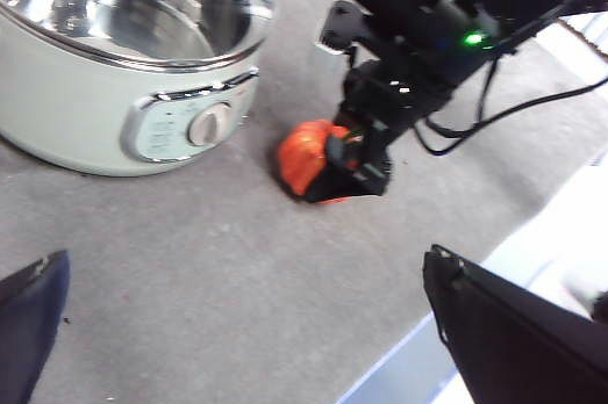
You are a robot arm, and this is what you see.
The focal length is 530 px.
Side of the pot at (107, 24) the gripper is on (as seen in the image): right
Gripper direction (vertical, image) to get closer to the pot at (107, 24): up.
